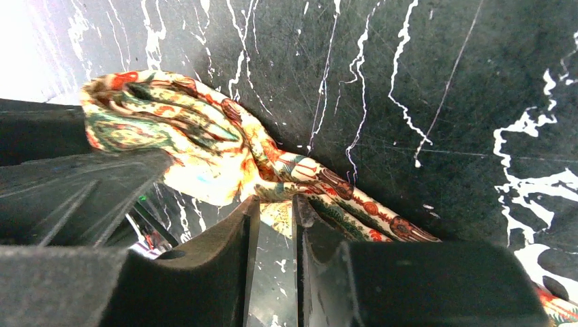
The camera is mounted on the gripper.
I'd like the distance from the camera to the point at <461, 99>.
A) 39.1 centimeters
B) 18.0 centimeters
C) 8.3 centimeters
C)
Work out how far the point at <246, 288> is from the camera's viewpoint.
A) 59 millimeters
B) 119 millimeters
B)
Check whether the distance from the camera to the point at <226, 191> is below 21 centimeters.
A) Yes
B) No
A)
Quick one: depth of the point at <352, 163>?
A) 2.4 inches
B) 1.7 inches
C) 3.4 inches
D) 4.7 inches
D)
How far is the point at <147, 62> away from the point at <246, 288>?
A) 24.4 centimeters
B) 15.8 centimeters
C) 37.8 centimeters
B)
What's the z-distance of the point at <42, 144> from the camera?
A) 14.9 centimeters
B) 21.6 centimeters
A)
